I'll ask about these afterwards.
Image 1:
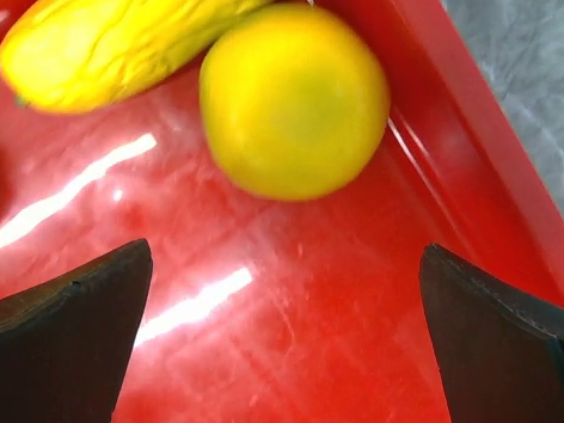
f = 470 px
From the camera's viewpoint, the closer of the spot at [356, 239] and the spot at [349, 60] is the spot at [349, 60].
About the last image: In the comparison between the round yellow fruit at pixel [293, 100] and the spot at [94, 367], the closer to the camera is the spot at [94, 367].
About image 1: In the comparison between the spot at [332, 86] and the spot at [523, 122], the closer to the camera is the spot at [332, 86].
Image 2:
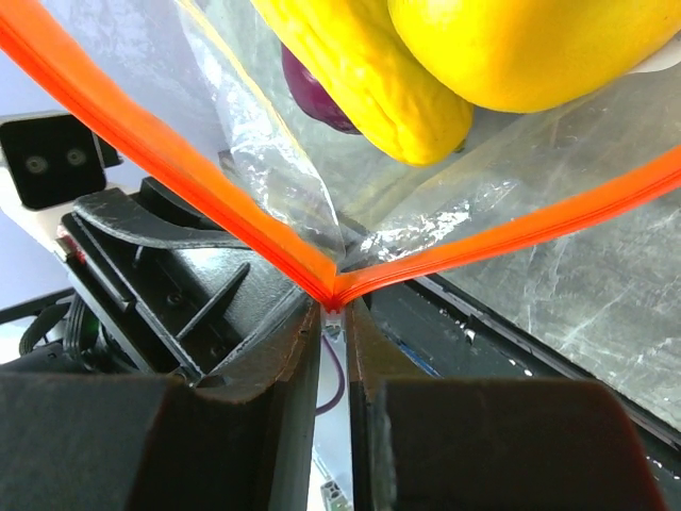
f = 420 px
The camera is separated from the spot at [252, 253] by 0.155 meters.
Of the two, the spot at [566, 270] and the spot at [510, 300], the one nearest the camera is the spot at [566, 270].
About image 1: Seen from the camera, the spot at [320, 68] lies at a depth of 0.160 meters.
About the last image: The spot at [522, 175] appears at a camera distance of 0.203 meters.
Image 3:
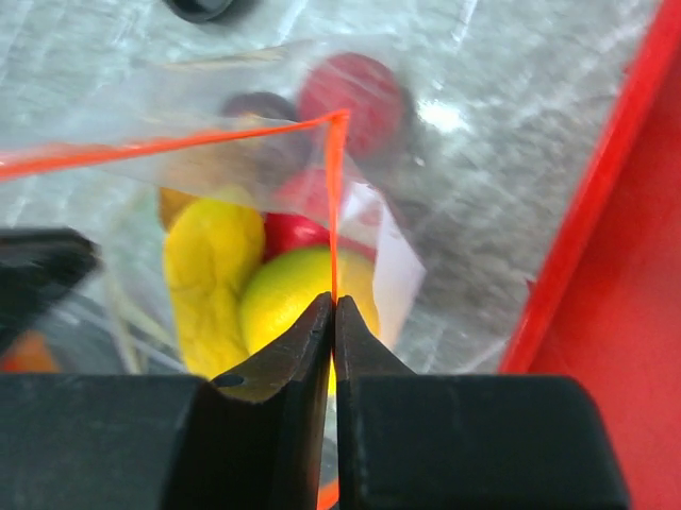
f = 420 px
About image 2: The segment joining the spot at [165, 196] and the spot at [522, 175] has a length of 0.175 meters.
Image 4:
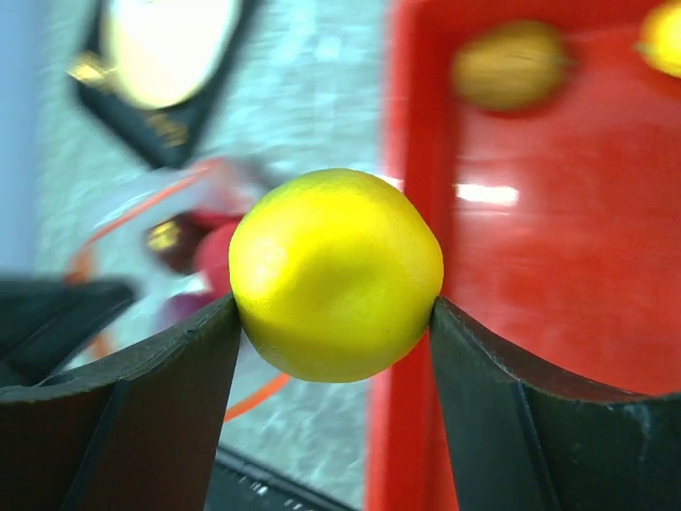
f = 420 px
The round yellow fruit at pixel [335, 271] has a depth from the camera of 0.118 meters.
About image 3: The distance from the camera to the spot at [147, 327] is 0.421 meters.
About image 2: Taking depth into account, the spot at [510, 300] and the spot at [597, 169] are 0.090 meters apart.
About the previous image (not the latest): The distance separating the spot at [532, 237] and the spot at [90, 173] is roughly 0.410 meters.
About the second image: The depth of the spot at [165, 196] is 0.203 meters.
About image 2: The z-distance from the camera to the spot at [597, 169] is 0.172 meters.
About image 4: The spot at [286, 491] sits 0.424 meters from the camera.
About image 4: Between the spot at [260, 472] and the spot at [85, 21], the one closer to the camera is the spot at [260, 472].
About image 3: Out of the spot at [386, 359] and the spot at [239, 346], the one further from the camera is the spot at [239, 346].
